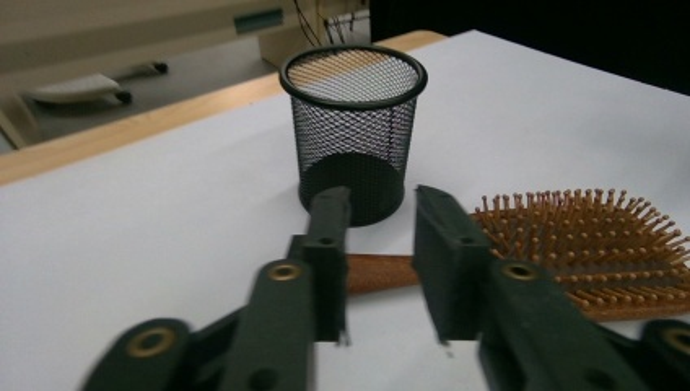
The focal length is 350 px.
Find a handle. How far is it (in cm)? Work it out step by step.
Location: (379, 272)
Edges: (382, 256), (382, 290)
Apparent span = 290 - 256 = 34 px
True span ≈ 2.0 cm
Depth = focal length · true span / apparent span = 350 · 2.0 / 34 = 20.6 cm
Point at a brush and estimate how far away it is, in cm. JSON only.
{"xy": [570, 237], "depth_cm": 20.9}
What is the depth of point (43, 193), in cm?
28.0
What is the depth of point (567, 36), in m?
0.847
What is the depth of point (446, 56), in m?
0.488
